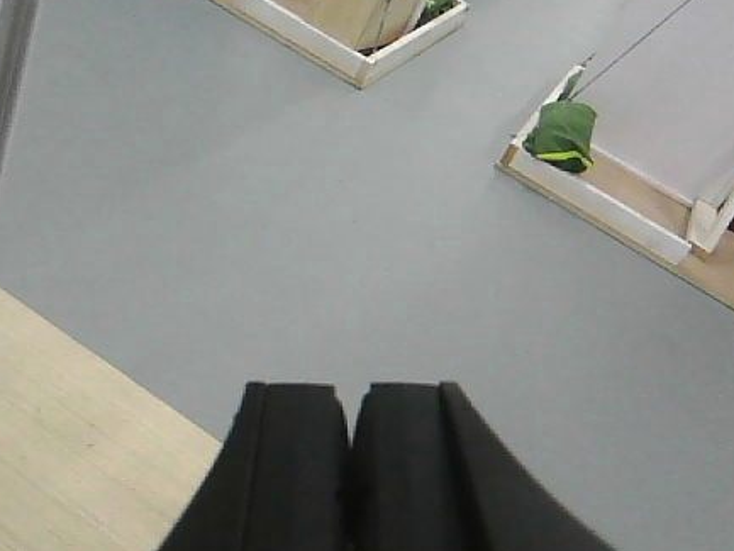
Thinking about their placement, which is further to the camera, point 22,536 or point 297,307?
point 297,307

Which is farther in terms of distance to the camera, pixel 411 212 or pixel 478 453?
pixel 411 212

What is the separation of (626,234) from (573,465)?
1.094m

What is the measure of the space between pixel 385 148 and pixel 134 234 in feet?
3.128

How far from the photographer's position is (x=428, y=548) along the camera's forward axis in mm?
84

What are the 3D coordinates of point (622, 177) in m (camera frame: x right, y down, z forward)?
(0.905, -0.350, 2.988)

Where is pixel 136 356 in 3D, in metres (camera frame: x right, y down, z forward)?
(-0.399, 0.140, 1.472)

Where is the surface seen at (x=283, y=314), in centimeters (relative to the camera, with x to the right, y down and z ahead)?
(-16.7, 7.8, 171.2)

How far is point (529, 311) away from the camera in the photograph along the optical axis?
82.60 inches

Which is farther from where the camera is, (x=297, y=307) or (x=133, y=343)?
(x=297, y=307)

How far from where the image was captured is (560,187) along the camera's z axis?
2633mm

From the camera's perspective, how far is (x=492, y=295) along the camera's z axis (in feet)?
6.832

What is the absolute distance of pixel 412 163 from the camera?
2.442 m

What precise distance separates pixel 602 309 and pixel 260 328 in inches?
40.09

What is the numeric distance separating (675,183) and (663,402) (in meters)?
1.246

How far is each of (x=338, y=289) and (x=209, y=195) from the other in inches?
14.60

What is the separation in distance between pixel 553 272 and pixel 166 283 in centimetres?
110.2

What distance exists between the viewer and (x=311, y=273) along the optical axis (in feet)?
6.066

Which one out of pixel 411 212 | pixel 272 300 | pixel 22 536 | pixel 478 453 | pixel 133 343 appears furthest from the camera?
pixel 411 212

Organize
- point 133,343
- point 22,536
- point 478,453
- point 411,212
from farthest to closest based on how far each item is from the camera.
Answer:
point 411,212, point 133,343, point 22,536, point 478,453

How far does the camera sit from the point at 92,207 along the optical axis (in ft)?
5.647

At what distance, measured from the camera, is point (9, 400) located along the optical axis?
1.296 m

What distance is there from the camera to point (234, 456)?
9.5 cm
